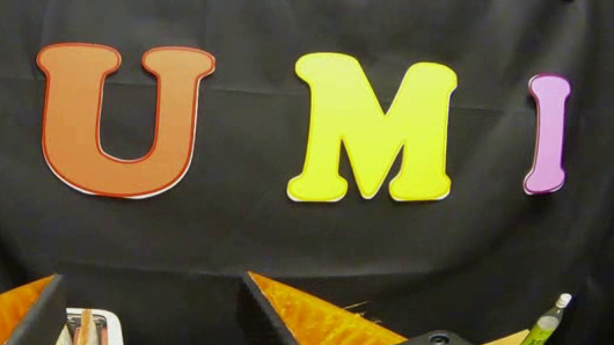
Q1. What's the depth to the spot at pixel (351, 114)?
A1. 608 millimeters.

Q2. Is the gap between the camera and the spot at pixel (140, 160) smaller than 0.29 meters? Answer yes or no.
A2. No.

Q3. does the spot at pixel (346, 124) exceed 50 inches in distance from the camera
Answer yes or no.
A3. No.

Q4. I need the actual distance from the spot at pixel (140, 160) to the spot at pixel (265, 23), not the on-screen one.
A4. 321 millimeters.

